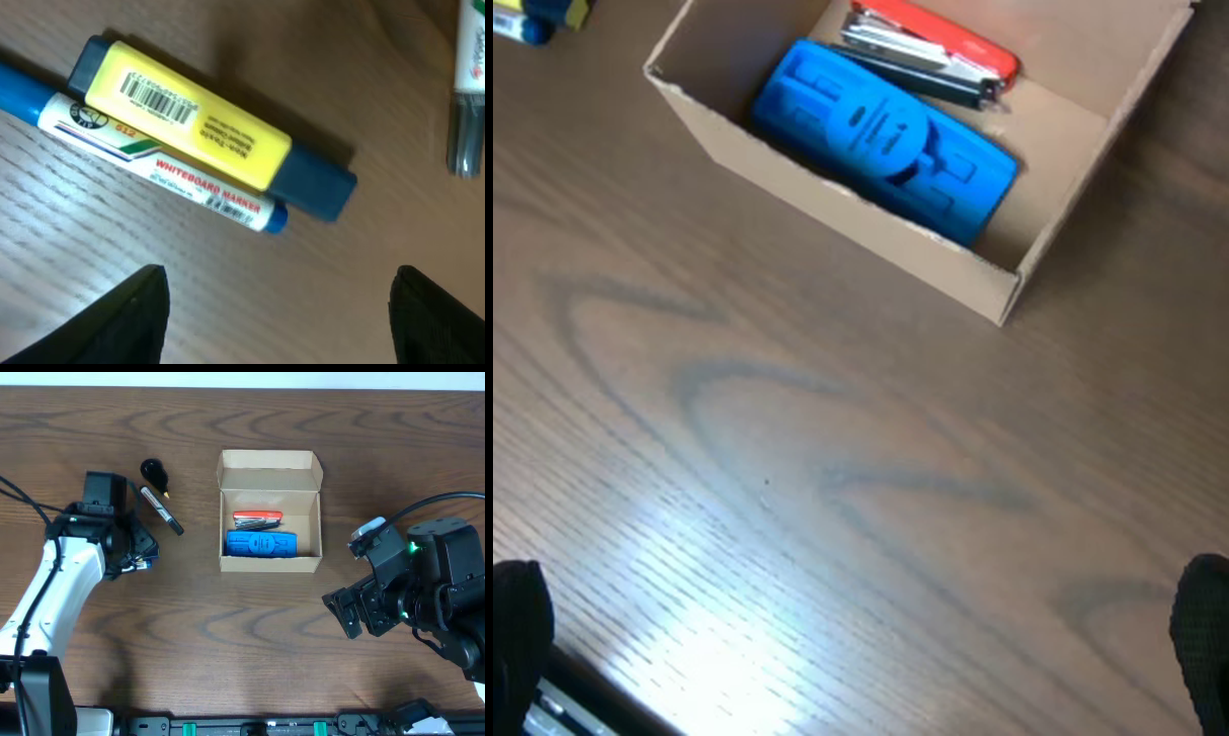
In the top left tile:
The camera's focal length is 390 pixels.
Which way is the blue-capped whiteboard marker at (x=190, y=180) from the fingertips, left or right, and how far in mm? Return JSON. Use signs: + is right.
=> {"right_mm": -32}
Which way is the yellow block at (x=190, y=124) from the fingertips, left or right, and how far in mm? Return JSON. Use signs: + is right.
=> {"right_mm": -31}
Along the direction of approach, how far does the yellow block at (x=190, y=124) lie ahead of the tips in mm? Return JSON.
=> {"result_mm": 63}
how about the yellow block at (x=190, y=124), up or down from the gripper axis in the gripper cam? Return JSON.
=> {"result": "up"}
